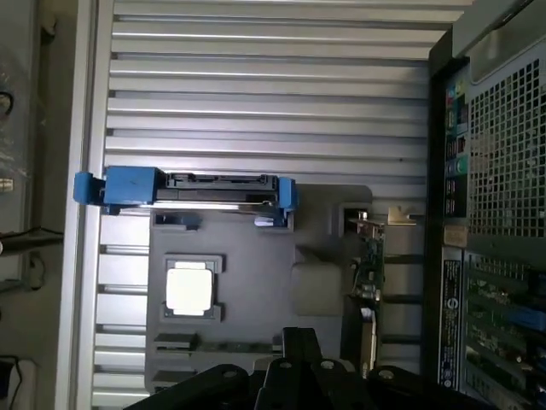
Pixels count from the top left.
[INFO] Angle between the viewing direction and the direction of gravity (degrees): 3 degrees
